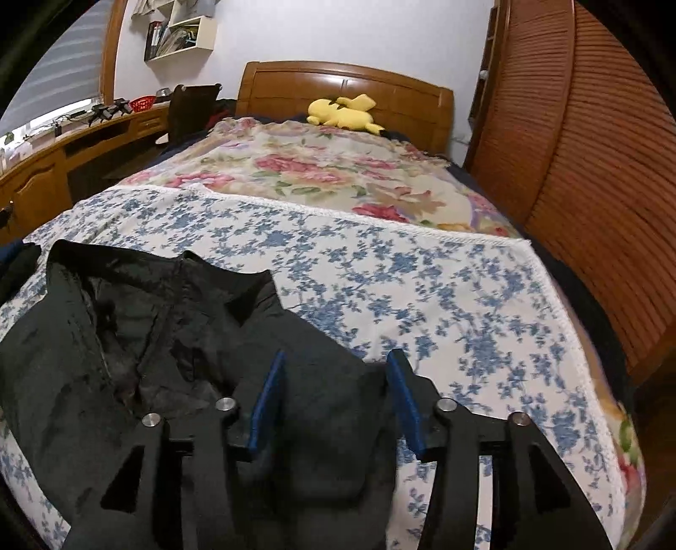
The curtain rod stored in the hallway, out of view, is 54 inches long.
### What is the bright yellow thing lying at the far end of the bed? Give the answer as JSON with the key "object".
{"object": "plush toy"}

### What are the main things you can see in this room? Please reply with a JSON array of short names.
["bed", "black garment", "blue and white floral cover", "multicoloured floral bedding", "yellow plush toy", "headboard", "desk", "chair", "wall shelf", "window blind", "slatted doors", "gripper fingers"]

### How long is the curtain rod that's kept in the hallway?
The curtain rod in the hallway is 54 inches long.

### Can you see whether the black jacket @ (140, 330) or the spot at (404, 155) is farther from the camera?
the spot at (404, 155)

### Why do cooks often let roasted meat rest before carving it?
Resting lets the meat hold on to more of its juices when it is sliced.

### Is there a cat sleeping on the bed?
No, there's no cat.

